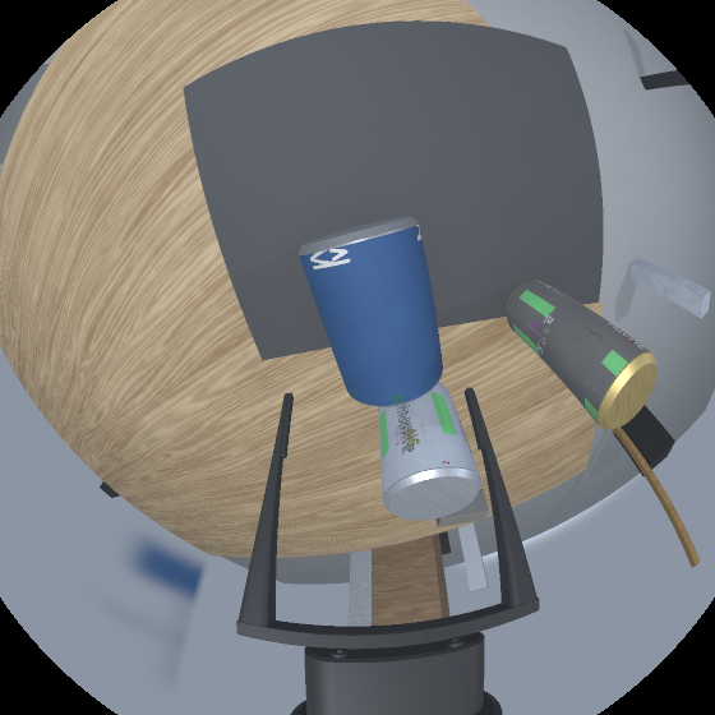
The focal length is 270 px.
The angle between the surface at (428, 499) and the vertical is 90°.
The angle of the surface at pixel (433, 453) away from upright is 0°.
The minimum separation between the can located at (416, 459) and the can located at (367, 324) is 2.9 cm.
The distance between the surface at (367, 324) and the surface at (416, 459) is 9.4 cm.
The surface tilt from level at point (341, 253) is 13°.
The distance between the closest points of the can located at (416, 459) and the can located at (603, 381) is 8.3 cm.
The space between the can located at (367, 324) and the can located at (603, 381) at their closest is 7.1 cm.
